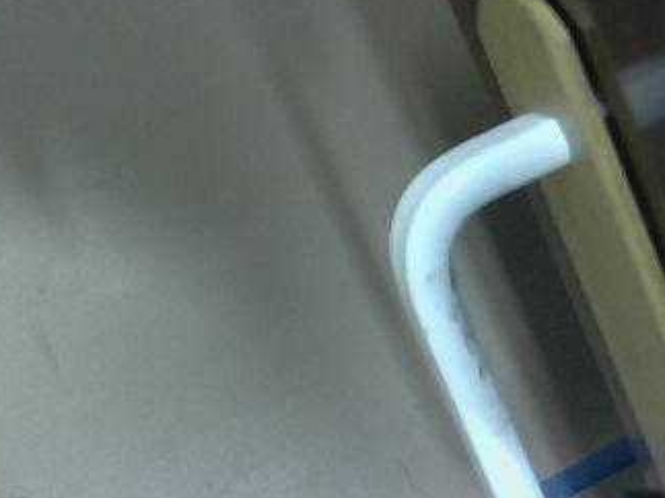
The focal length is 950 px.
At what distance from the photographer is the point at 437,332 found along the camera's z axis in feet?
0.485

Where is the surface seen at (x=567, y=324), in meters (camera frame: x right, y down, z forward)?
(0.076, 0.024, 0.322)

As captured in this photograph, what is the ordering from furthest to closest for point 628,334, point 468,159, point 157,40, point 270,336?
1. point 270,336
2. point 157,40
3. point 628,334
4. point 468,159

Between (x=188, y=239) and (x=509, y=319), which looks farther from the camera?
(x=509, y=319)

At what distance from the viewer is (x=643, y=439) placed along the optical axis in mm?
225

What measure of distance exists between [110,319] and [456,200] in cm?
16.8

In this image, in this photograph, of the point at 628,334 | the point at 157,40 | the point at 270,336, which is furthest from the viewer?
the point at 270,336

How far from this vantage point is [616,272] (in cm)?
17.3

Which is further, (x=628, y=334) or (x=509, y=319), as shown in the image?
(x=509, y=319)

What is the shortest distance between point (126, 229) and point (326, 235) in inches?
2.44

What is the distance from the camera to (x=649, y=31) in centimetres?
11.8

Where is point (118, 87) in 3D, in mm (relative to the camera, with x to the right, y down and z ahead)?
(-64, -48, 278)

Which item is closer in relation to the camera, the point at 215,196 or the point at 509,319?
the point at 215,196

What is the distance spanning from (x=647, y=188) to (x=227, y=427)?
187 millimetres

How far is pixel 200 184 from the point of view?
28.8 centimetres

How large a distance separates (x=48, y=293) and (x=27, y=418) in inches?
1.56

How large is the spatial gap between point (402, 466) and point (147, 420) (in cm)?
8.4

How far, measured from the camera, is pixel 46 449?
0.960 ft

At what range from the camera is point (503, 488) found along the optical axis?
0.156m

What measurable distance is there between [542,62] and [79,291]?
0.177 metres

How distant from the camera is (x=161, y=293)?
0.292m

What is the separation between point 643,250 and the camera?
157 mm

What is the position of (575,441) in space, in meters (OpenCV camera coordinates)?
(0.079, 0.063, 0.330)
